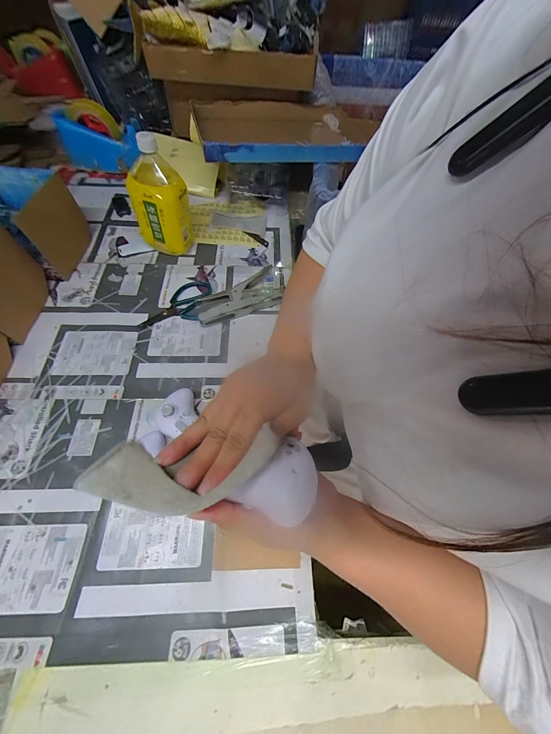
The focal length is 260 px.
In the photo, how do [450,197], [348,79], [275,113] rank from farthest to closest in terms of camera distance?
[348,79]
[275,113]
[450,197]

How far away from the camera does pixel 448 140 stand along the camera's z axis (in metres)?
0.16

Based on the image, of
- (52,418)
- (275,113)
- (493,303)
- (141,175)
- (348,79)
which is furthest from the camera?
(348,79)

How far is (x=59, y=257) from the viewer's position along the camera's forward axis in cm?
52.6

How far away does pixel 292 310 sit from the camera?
275mm

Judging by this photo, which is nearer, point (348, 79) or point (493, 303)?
point (493, 303)

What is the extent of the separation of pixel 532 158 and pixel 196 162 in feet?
2.47

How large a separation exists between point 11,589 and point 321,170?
0.86 metres

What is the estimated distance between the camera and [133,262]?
0.58 metres

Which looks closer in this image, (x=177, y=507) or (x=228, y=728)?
(x=177, y=507)

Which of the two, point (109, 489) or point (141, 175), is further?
point (141, 175)

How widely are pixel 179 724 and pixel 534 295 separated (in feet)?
1.57

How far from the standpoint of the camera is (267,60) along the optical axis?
58.2 centimetres

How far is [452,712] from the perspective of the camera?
0.929 ft

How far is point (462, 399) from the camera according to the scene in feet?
0.42

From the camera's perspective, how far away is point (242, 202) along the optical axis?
2.239 feet

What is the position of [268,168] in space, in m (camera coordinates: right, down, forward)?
(-0.016, -0.452, 0.599)

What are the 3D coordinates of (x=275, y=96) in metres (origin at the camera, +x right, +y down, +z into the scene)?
(0.001, -0.671, 0.654)

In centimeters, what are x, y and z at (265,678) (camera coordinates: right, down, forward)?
(-1.1, 34.0, 28.8)

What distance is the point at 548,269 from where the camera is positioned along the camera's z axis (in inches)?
4.53

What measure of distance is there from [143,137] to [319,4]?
2.280 feet

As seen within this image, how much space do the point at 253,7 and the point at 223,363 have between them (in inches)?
29.78
